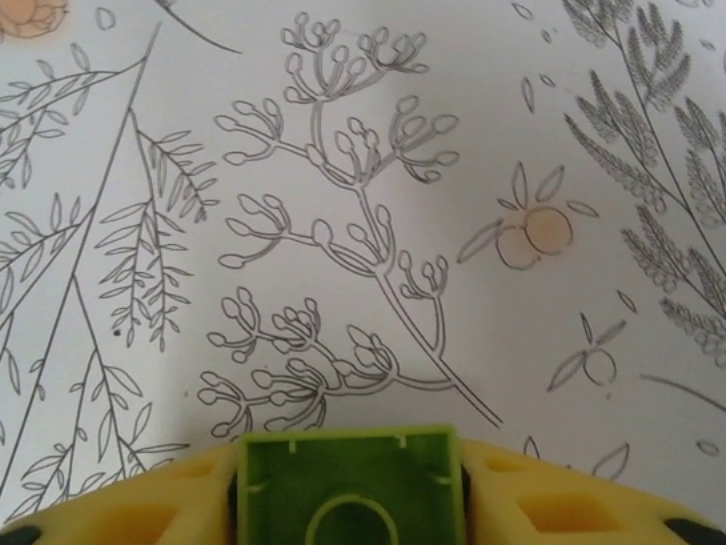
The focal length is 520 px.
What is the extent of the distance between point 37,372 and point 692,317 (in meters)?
0.13

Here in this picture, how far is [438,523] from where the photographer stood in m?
0.08

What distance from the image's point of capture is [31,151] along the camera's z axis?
11.2cm

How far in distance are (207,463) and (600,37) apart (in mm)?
127

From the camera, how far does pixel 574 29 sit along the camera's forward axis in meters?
0.13

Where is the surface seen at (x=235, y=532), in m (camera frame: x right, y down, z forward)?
(-0.019, 0.038, 0.075)

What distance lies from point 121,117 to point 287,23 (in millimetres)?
45

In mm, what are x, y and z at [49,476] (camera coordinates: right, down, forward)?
(-58, 38, 93)

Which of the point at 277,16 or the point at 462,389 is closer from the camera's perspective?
the point at 462,389

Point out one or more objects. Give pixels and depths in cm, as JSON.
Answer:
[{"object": "light green lego brick", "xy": [349, 513], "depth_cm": 7.5}]

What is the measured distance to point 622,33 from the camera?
0.13 meters

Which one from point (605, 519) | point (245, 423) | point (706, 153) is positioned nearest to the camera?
point (605, 519)

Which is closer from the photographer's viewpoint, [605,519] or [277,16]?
[605,519]

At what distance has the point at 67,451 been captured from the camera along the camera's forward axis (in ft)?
0.31

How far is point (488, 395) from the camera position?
10.1 centimetres

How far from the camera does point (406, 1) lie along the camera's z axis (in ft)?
0.42

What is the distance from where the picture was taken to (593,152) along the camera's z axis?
117 mm

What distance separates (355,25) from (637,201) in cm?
7.6
